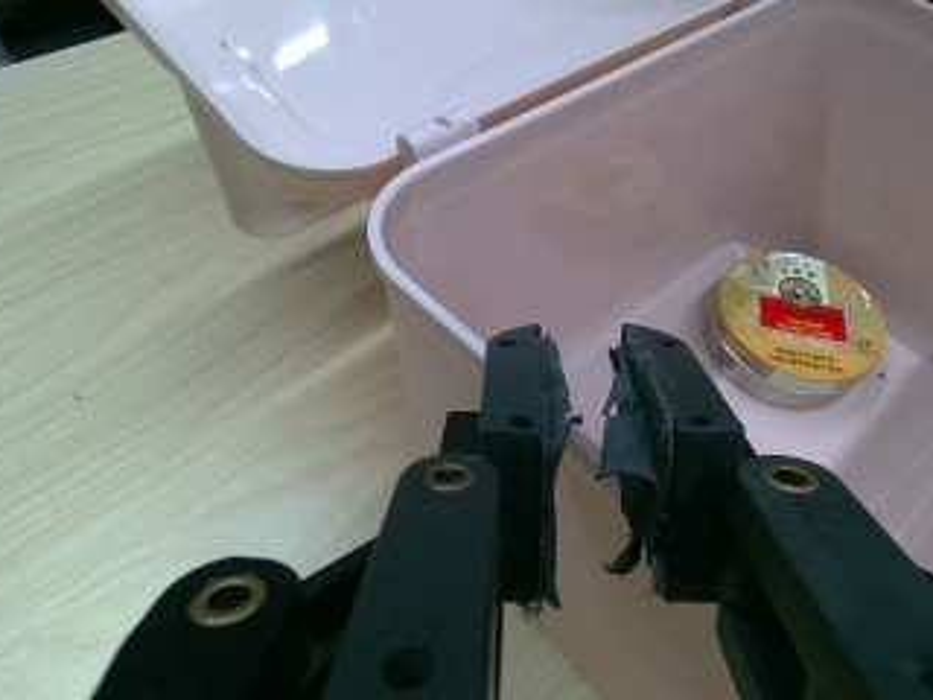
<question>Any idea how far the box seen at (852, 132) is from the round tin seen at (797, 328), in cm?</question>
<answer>~8.3 centimetres</answer>
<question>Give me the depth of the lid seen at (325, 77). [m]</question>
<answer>~0.241 metres</answer>
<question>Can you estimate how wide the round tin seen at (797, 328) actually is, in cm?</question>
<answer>~6.7 centimetres</answer>
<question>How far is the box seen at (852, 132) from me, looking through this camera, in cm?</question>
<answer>~25.7 centimetres</answer>
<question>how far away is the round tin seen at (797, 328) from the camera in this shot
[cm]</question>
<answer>~25.9 centimetres</answer>
